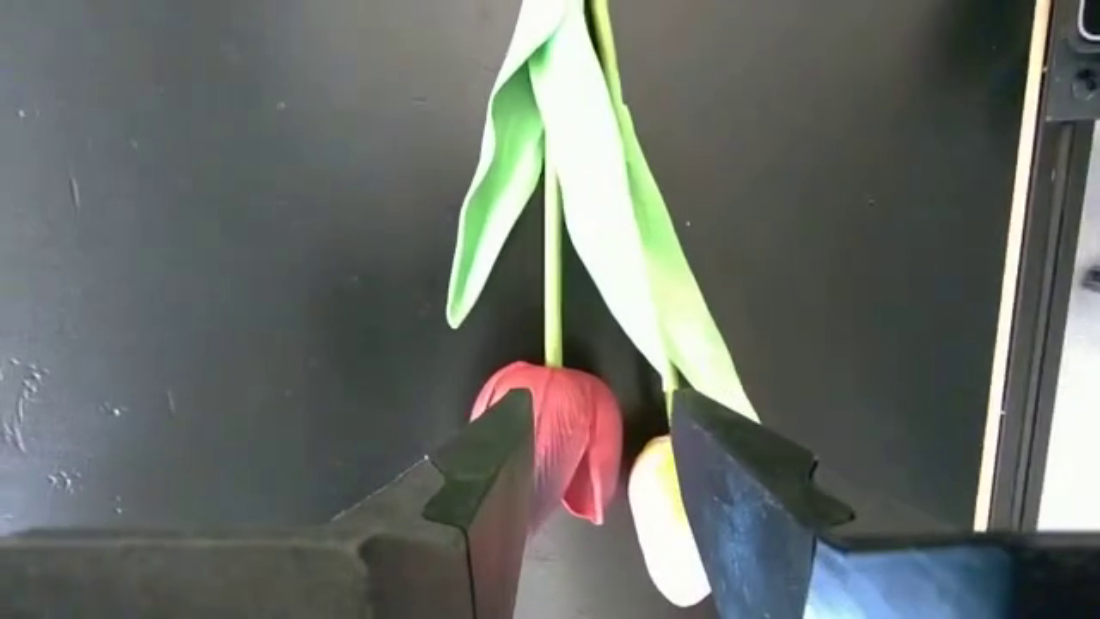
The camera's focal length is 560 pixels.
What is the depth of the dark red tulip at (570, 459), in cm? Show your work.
Actual size ≈ 4.7 cm
Edges: (520, 361), (603, 522)
Apparent size = √((603 − 520)² + (522 − 361)²) = 181 px
Distance from the camera = focal length × actual size ÷ apparent size = 560 × 4.7 ÷ 181 = 14.5 cm
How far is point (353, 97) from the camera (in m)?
0.142
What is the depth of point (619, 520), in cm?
17.5
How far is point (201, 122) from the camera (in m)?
0.138
